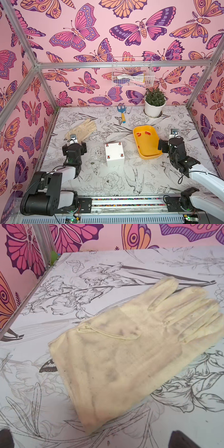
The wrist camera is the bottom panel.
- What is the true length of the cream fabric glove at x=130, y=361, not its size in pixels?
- 9.0 in
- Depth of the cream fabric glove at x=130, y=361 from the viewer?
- 7.9 in
